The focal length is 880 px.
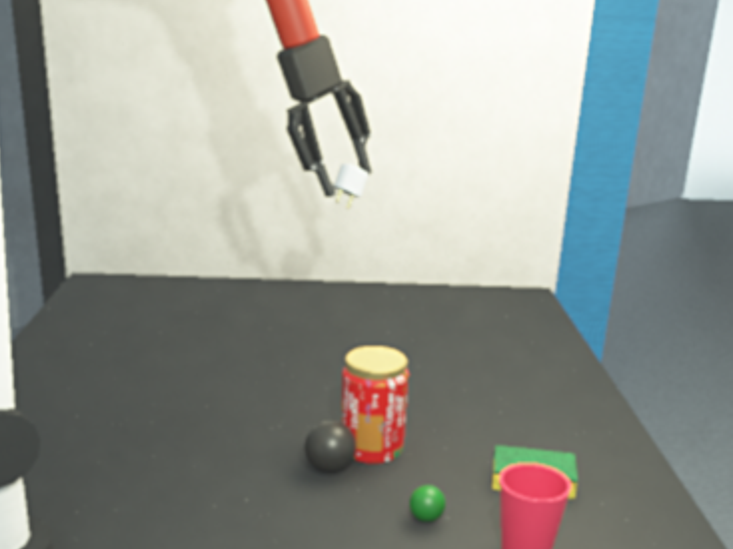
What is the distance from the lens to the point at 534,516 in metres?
0.90

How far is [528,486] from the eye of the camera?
3.181 feet

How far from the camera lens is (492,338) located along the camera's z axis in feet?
5.16

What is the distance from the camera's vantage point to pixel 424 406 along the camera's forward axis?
1304mm

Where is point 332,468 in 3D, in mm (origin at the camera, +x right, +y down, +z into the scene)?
(-43, 242, 1084)

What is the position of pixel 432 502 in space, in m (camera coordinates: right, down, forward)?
(0.076, 0.263, 0.994)

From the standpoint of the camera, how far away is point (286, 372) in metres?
1.40

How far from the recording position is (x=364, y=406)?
43.57 inches

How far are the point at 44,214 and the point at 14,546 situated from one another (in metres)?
1.62

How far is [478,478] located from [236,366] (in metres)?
0.48

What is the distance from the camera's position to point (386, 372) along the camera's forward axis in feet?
3.59

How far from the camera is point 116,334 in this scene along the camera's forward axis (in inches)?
59.76

